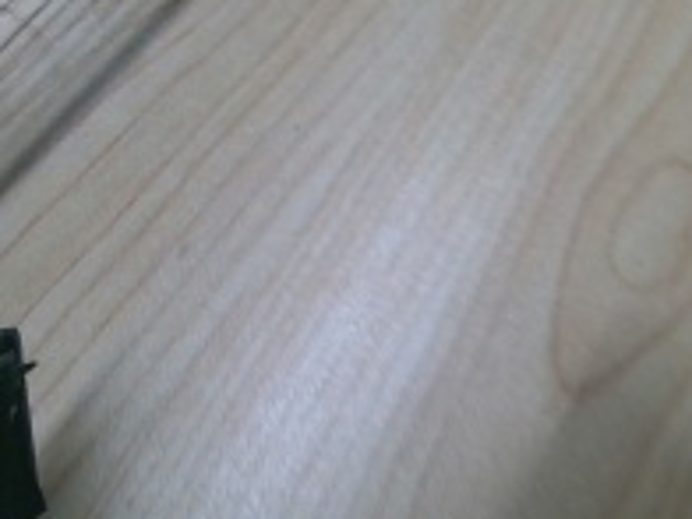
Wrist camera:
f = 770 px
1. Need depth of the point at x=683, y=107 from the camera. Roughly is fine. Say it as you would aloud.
one hundred thirty-three millimetres
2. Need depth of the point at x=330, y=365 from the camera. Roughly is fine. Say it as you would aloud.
one hundred seven millimetres
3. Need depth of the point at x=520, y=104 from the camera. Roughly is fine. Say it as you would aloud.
one hundred thirty-two millimetres
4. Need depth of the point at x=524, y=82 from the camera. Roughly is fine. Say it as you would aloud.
one hundred thirty-five millimetres
